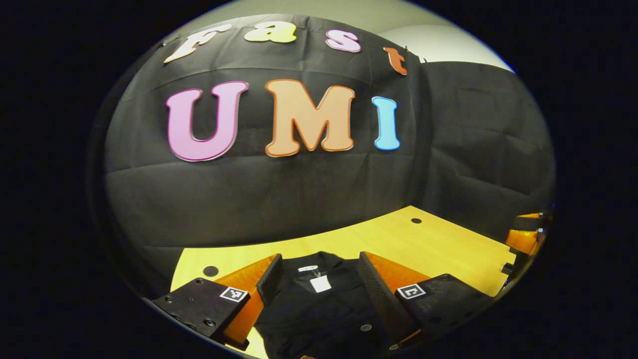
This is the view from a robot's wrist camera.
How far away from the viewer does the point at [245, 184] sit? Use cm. About 48.8 cm.
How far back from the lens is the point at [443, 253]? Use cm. Somewhere near 38.8 cm.
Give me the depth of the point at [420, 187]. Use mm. About 744 mm.
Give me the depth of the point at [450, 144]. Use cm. I'd say 52.8 cm.
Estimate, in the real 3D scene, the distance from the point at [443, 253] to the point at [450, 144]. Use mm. It's about 538 mm.
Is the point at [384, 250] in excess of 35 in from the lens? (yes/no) no
